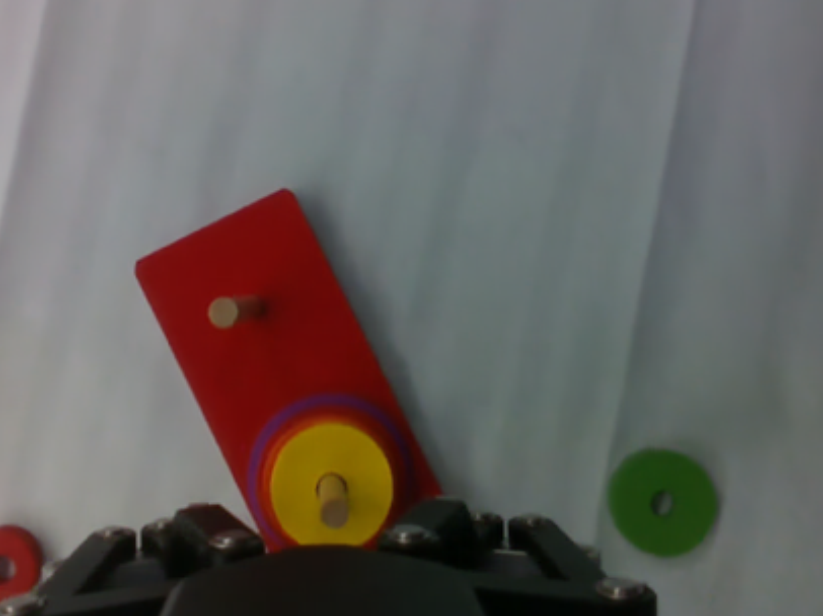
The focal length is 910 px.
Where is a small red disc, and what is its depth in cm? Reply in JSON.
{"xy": [3, 556], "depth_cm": 30.5}
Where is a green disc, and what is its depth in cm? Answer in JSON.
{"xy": [661, 485], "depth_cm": 30.4}
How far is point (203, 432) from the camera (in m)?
0.308
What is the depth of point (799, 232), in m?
0.313
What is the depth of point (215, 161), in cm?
31.3
